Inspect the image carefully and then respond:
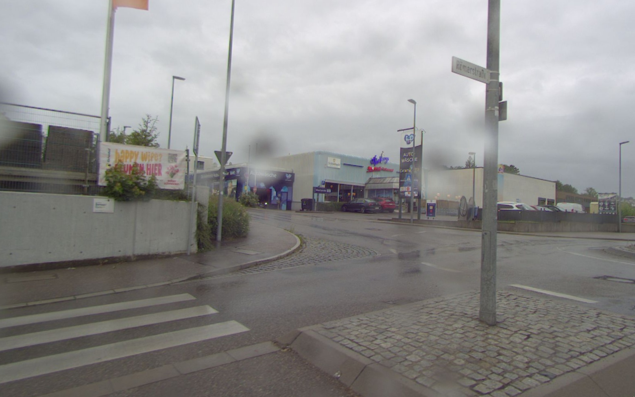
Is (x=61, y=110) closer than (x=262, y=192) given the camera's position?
Yes

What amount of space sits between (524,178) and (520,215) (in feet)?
113

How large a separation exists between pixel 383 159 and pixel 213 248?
126 ft

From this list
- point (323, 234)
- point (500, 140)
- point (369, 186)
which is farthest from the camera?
point (369, 186)

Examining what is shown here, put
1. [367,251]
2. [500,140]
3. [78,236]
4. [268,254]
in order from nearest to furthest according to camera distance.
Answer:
1. [500,140]
2. [78,236]
3. [268,254]
4. [367,251]

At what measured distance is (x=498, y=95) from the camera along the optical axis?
4255mm

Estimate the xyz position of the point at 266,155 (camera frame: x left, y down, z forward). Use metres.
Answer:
(6.66, -5.33, 51.85)

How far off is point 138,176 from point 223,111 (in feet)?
12.1

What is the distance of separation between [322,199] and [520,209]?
740 inches

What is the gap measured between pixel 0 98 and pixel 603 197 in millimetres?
46427

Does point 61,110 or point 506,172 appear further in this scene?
point 506,172

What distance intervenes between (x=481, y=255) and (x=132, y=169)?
8467 millimetres

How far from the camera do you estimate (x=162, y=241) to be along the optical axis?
32.3ft

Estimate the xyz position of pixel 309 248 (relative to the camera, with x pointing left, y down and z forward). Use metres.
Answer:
(0.24, 1.42, 11.84)

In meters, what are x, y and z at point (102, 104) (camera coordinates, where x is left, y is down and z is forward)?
(5.12, -2.16, 9.51)

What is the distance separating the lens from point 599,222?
37.1 m

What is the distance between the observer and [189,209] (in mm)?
10198

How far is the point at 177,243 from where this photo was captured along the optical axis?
10.1 metres

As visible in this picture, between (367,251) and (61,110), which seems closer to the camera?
(61,110)

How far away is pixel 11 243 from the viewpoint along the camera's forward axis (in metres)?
8.11

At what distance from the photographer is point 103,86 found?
9481mm

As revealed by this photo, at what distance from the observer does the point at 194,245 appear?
10407mm

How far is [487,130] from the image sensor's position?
4198 millimetres
